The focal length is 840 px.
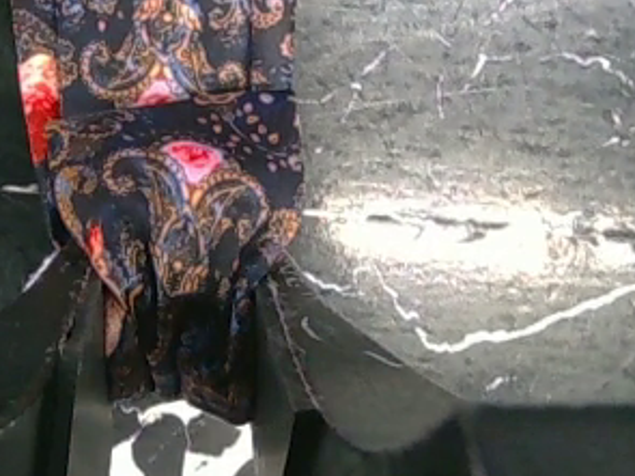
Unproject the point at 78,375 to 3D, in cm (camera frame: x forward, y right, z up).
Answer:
(8.1, -2.3, -1.3)

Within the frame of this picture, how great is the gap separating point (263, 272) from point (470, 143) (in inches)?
2.07

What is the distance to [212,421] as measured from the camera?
16.9 centimetres

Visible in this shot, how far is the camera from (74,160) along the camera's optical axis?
0.405 feet

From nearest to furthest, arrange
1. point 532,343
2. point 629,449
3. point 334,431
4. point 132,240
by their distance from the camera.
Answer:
point 629,449 → point 334,431 → point 132,240 → point 532,343

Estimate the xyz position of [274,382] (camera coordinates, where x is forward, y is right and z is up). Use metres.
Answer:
(0.086, -0.005, -0.014)

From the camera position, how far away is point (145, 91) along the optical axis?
0.135 meters

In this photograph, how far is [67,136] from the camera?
0.419 ft

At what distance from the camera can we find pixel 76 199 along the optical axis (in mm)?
119

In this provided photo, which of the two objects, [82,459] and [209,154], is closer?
[82,459]

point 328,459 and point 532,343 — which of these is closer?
point 328,459

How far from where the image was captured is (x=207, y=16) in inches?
5.19

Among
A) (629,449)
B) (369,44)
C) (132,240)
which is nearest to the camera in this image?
(629,449)

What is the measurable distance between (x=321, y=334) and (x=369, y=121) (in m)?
0.062

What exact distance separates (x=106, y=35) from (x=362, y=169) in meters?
0.052

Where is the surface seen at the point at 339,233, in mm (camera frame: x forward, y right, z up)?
(158, 4, 1)

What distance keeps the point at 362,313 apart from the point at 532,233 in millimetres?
35

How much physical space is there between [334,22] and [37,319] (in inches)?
2.98

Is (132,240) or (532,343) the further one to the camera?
(532,343)

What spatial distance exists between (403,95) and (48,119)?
62mm

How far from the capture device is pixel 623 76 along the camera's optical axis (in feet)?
0.504

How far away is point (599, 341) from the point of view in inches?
6.78

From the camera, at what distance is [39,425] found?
6.3 cm
